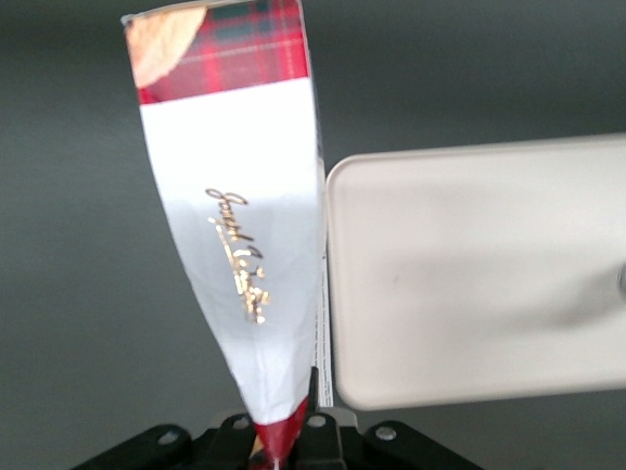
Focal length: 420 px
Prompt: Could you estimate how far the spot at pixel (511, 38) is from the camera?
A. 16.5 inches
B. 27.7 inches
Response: A.

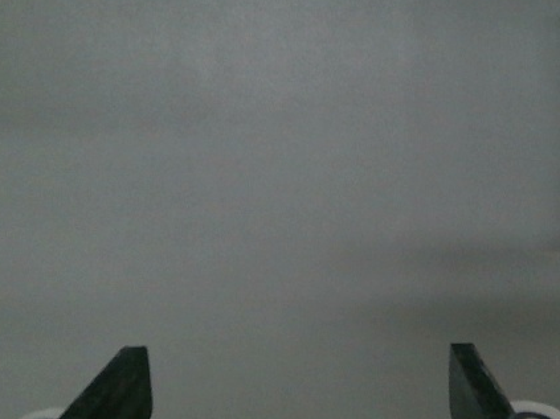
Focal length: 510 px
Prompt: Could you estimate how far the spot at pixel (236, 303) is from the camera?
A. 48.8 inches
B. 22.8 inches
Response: B.

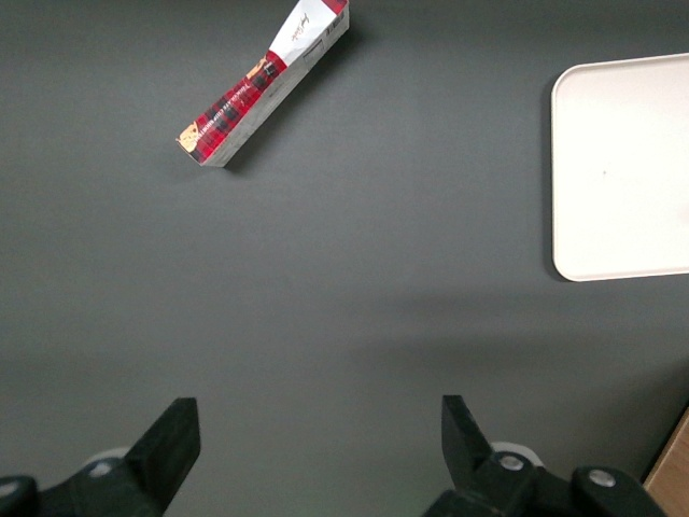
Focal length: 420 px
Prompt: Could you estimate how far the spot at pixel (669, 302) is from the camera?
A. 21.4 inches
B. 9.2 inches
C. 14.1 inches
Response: A.

